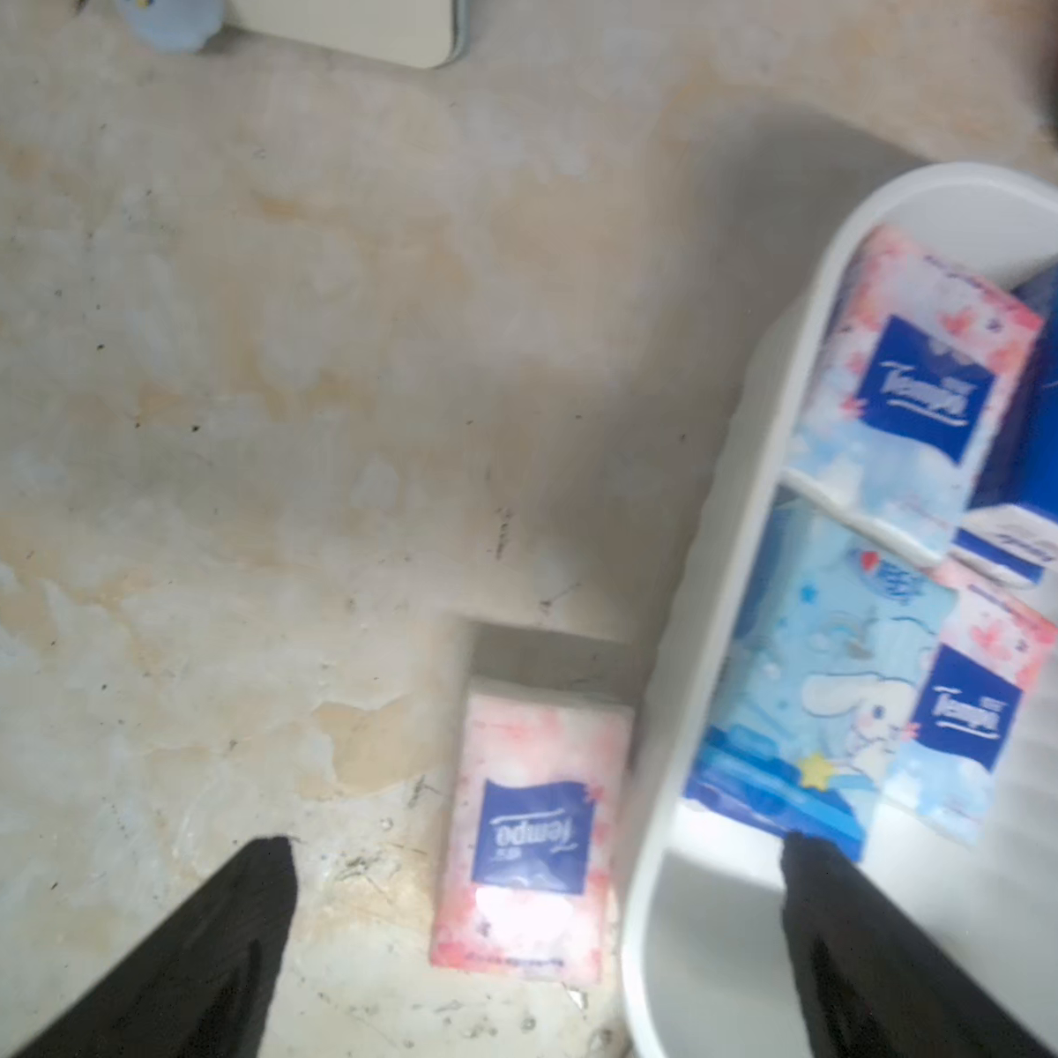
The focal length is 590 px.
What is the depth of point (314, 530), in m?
0.195
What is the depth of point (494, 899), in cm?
16.9
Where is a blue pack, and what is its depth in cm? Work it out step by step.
Position in the image: (837, 629)
Edge pixels: (762, 829), (869, 542)
Apparent span = √((869 − 762)² + (829 − 542)²) = 306 px
Actual span ≈ 7.3 cm
Distance = focal length × actual span / apparent span = 590 × 7.3 / 306 = 14.1 cm
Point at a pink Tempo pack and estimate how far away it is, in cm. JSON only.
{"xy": [525, 879], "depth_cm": 17.0}
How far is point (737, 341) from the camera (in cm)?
21.7
